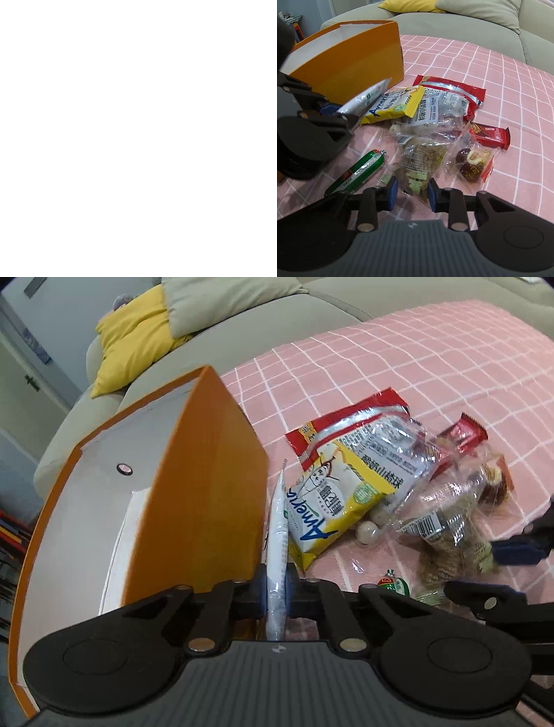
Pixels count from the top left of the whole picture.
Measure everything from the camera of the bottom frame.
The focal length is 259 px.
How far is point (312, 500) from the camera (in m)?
0.175
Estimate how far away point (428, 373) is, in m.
0.234
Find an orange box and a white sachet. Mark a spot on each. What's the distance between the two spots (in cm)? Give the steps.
Orange box: pixel (194, 498), depth ≈ 13.1 cm
White sachet: pixel (278, 526), depth ≈ 14.5 cm
Gap across the image ≈ 4.7 cm
Depth gap = 14.5 - 13.1 = 1.4 cm
Total distance = √(gap across the image² + depth gap²) = √(4.7² + 1.4²) = 4.9 cm
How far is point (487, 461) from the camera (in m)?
0.140
